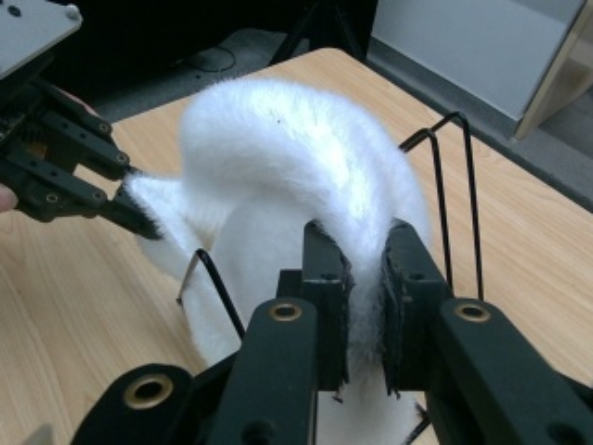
### what is distance of the fabric at (365,279) to the camera
Report lengths in cm. A rough figure will do. Just the number.
9

### What's the camera's distance to the point at (575,30)? Report lengths in cm. A rough figure will do. Just the number.
109

### Verify: the point at (165,305) has smaller depth from the camera than the point at (67,139). (Y/N)
N

